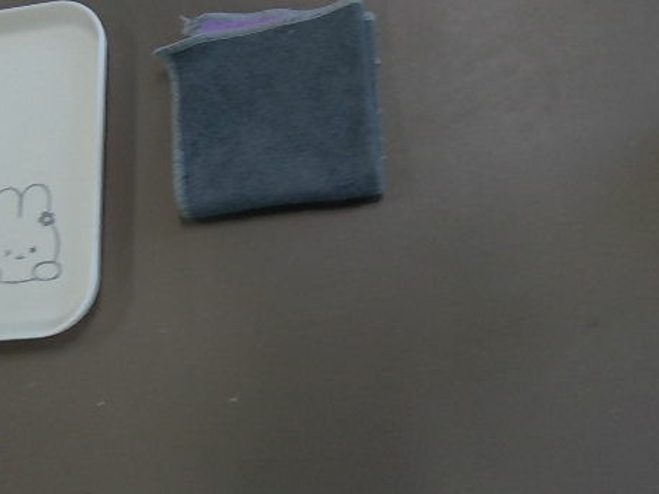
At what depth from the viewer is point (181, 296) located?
15.54 inches

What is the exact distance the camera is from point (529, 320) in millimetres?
363

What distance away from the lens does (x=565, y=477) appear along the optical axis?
0.34 metres

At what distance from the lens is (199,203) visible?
1.284 feet

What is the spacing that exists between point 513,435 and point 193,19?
312 mm

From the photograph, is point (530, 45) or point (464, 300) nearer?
point (464, 300)

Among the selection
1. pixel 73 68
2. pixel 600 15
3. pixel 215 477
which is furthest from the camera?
pixel 73 68

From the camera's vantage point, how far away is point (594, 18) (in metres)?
0.39

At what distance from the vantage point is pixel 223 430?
0.37m

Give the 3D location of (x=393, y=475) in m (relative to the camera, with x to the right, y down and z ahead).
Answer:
(0.034, 0.121, 0.355)

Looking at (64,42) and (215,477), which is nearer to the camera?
(215,477)

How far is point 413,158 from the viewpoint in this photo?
1.287 feet

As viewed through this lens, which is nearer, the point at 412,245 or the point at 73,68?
the point at 412,245

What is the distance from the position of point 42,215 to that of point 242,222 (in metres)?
0.13

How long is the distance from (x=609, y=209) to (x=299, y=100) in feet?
0.61

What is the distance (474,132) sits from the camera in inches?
15.37

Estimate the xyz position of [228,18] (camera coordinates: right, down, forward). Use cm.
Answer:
(-6.4, -14.5, 42.0)

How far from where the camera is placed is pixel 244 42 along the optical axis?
413 mm

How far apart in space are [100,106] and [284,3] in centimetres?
13.5

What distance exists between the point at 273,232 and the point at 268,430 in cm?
11.3

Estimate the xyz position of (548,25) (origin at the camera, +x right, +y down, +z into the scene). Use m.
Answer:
(0.129, -0.131, 0.397)

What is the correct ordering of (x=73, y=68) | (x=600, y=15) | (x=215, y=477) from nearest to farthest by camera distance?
(x=215, y=477), (x=600, y=15), (x=73, y=68)

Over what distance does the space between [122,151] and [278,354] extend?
0.540 ft
